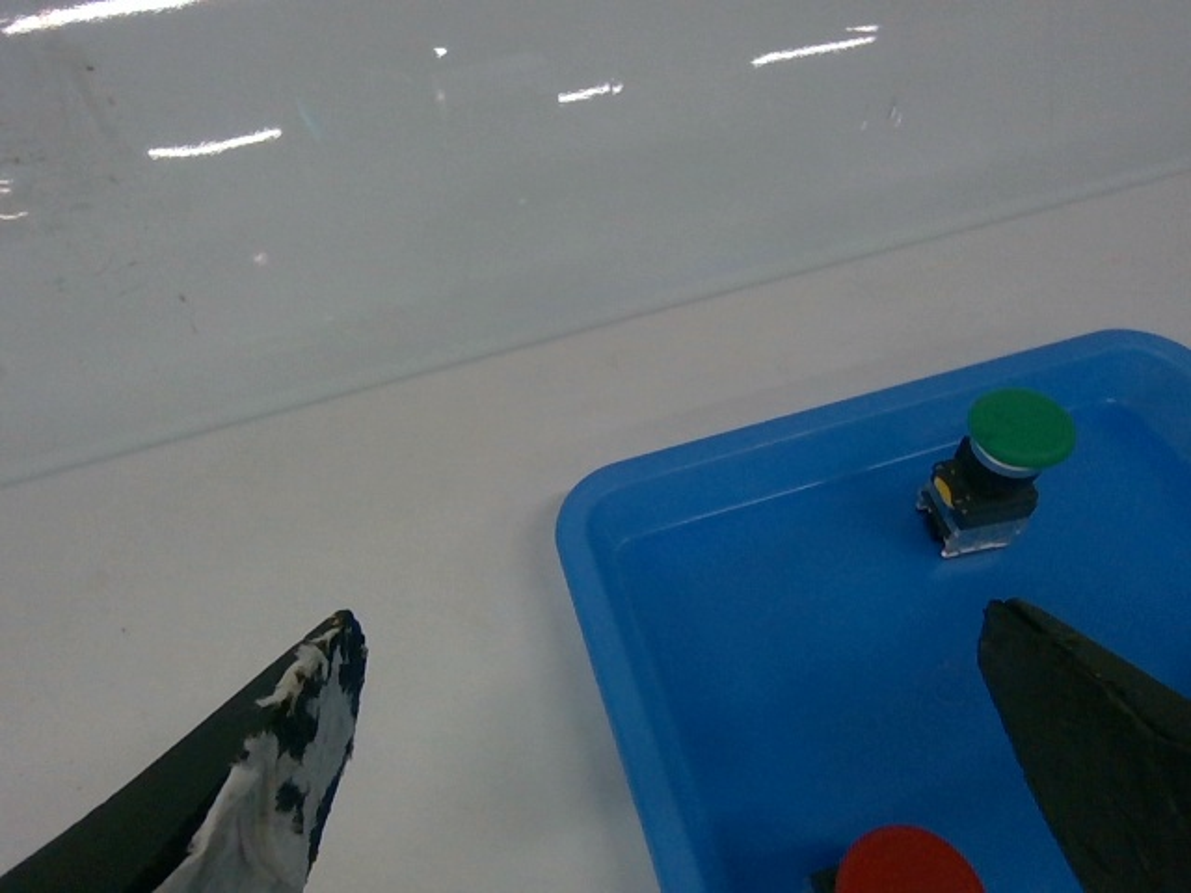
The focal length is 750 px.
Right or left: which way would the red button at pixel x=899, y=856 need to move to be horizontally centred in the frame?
left

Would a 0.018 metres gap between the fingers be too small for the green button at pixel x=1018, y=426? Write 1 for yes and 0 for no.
1

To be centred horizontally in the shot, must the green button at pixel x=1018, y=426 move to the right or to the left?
left

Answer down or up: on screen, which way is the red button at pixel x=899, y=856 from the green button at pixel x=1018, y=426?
down

